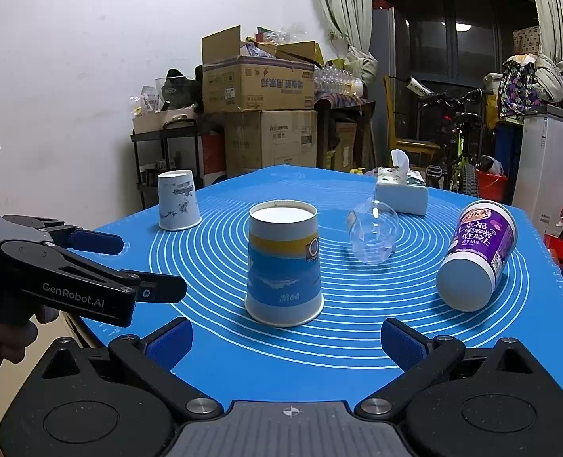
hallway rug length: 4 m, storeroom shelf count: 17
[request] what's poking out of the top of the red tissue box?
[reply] a tissue, but the box is white
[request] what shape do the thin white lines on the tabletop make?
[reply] concentric circles
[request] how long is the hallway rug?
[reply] the hallway rug is 4 m long.
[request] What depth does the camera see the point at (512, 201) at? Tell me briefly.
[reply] Close to 153.5 cm.
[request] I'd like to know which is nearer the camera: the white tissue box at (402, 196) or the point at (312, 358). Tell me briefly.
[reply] The point at (312, 358) is closest.
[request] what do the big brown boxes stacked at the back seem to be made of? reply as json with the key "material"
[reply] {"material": "cardboard"}
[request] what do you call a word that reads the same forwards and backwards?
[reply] it's called a palindrome.
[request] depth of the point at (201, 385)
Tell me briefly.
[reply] 17.0 cm, roughly.
